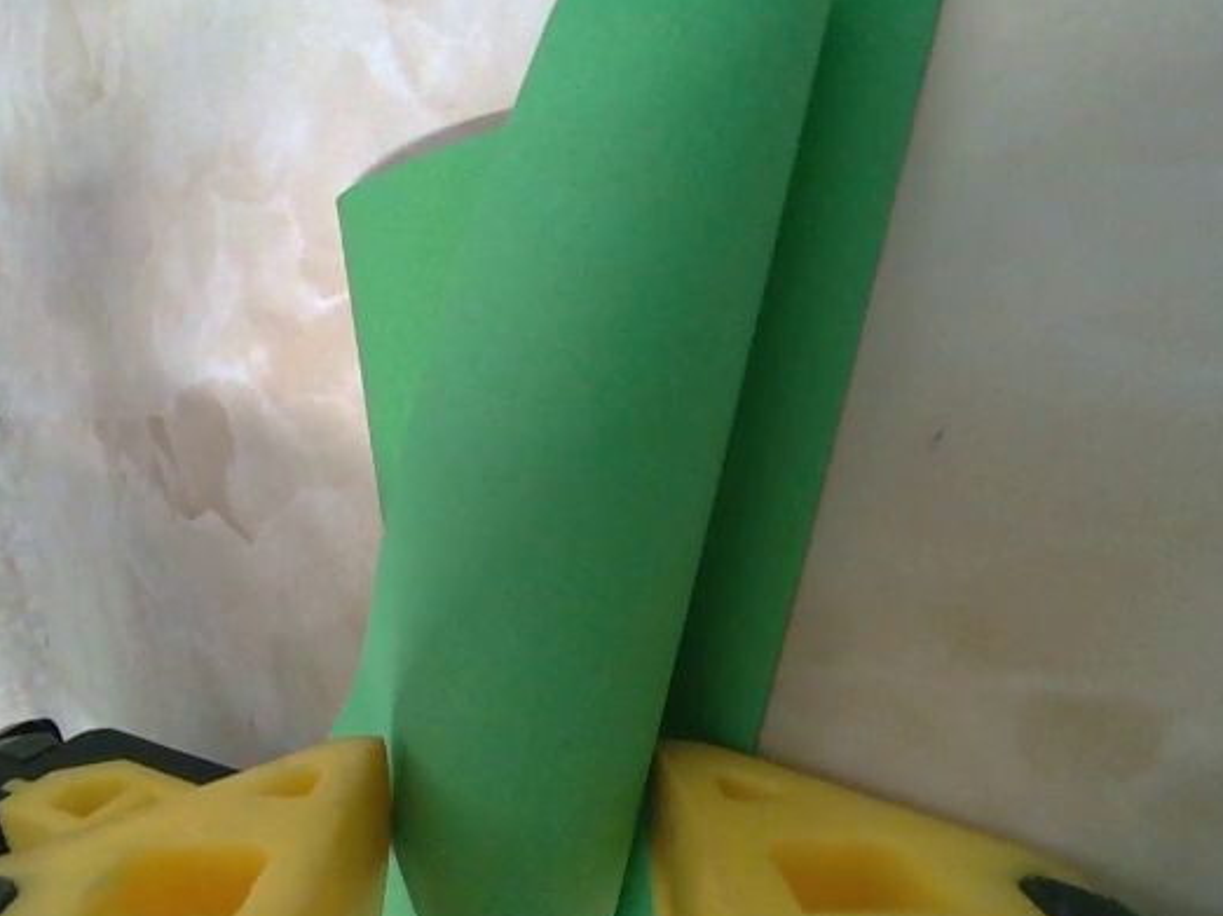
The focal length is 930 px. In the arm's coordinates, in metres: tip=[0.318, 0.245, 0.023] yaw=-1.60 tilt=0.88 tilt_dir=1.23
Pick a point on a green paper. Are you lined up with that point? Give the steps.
Green paper: pixel (558, 272)
Going straight down, the gripper lands at: (526, 784)
Error right in the picture ≈ 0.011 m
Error up in the picture ≈ 0.051 m
Picture right, in the arm's axes = (cos(yaw), sin(yaw)) = (cos(-1.60), sin(-1.60)) = (-0.029, -1.000)
Picture up, in the arm's axes = (-sin(yaw), cos(yaw)) = (1.000, -0.029)
Move = error right * picture right + error up * picture up = 0.011 * (-0.029, -1.000) + 0.051 * (1.000, -0.029) = (0.051, -0.012) m
Goal = tip + move = (0.318, 0.245) + (0.051, -0.012) = (0.369, 0.233) m
Distance to move = sqrt(0.051^2 + (-0.012)^2) = 0.052 m
Lined up (within 0.02 m)? 0.052 >= 0.02, so no
